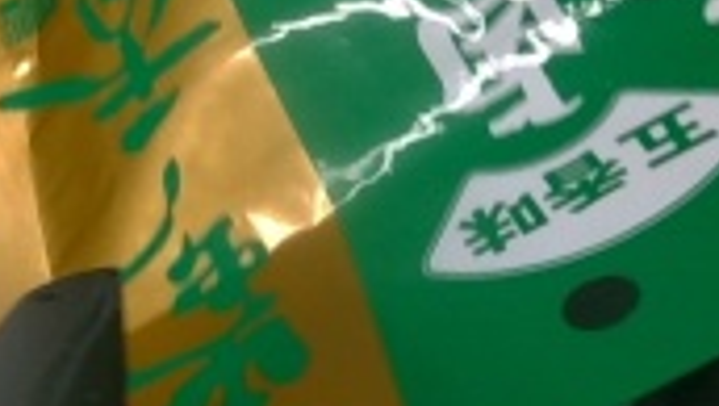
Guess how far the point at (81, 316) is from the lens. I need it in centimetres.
8.7 cm
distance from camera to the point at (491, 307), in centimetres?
9.5 cm
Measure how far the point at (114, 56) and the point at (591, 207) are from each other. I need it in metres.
0.082 m
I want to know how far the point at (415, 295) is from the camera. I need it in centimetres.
10.6 cm
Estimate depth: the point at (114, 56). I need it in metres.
0.150 m
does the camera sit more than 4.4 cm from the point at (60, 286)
yes
